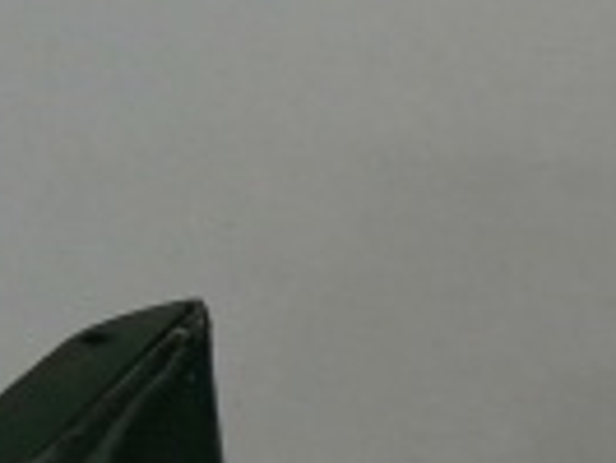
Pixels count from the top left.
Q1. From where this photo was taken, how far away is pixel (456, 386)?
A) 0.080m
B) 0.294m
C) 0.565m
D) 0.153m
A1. D)

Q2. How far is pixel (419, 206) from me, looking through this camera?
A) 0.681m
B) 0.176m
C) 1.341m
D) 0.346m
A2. B)

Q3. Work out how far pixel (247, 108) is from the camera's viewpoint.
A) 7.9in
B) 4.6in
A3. A)

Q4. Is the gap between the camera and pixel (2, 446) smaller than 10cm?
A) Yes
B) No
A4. A)

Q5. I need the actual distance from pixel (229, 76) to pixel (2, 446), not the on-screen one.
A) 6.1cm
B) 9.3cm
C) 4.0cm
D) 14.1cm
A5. D)

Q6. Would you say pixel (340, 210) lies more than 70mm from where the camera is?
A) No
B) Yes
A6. B)

